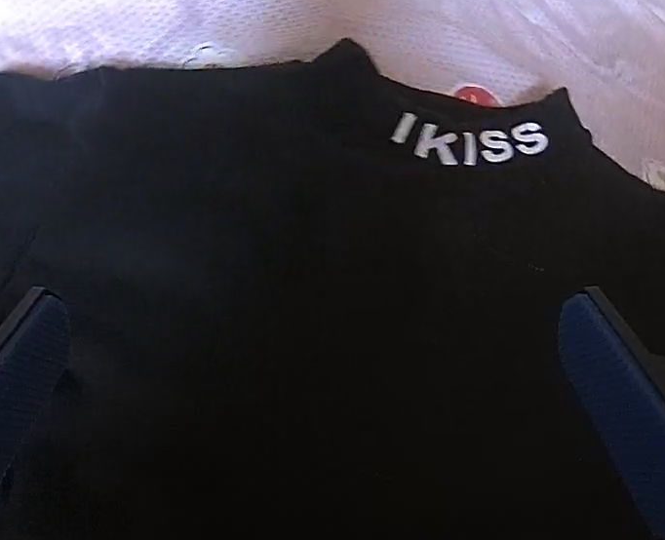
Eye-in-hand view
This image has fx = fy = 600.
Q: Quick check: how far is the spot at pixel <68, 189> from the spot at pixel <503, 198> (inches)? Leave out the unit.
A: 8.3
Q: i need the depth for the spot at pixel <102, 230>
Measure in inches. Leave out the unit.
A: 8.9
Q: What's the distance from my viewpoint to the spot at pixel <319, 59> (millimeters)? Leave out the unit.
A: 290
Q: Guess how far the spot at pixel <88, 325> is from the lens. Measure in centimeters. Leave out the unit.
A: 21.2
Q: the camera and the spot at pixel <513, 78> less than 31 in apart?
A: Yes.
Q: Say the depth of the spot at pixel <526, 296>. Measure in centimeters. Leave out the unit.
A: 28.1
